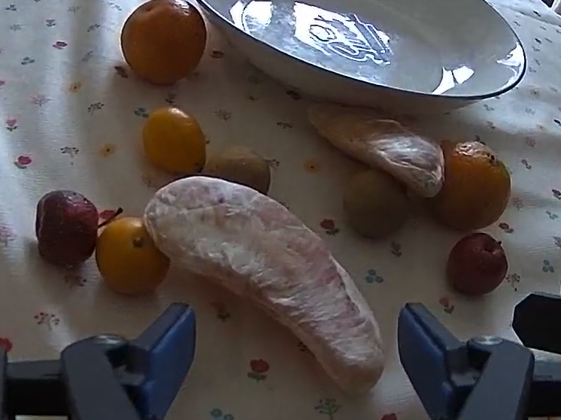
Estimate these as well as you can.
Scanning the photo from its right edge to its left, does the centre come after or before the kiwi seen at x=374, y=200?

after

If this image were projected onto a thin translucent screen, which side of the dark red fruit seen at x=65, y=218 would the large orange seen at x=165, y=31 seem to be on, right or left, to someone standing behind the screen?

left

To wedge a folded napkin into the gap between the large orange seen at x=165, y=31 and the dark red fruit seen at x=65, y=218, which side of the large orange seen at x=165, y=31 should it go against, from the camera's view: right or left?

left

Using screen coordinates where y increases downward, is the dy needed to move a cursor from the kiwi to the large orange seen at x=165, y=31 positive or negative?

negative

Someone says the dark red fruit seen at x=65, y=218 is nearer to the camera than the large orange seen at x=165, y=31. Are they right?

yes

